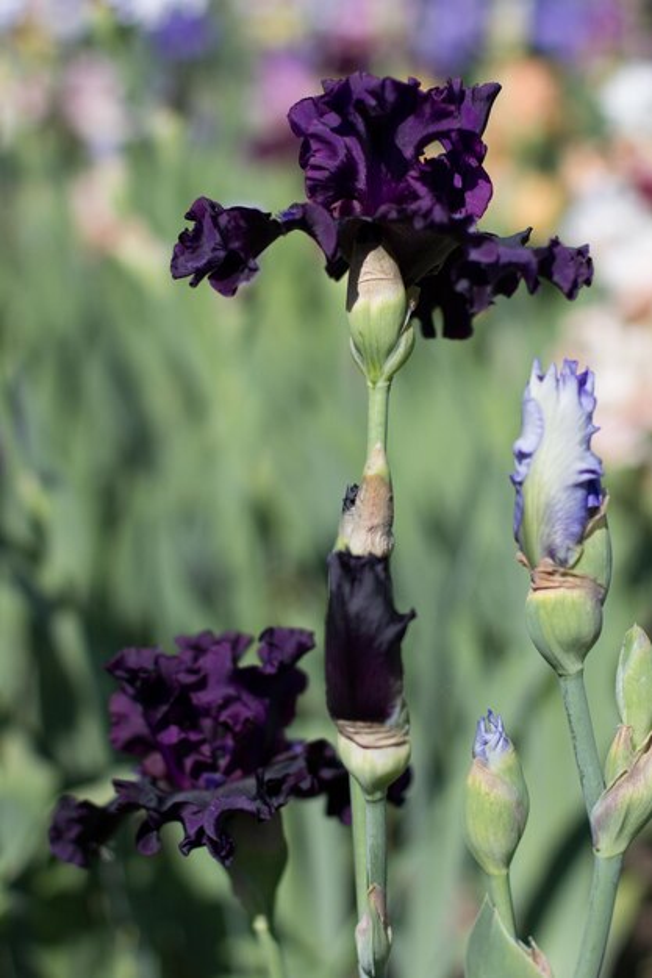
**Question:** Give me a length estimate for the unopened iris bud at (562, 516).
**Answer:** Approximately 9.7cm.

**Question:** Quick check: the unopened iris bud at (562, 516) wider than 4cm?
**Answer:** No

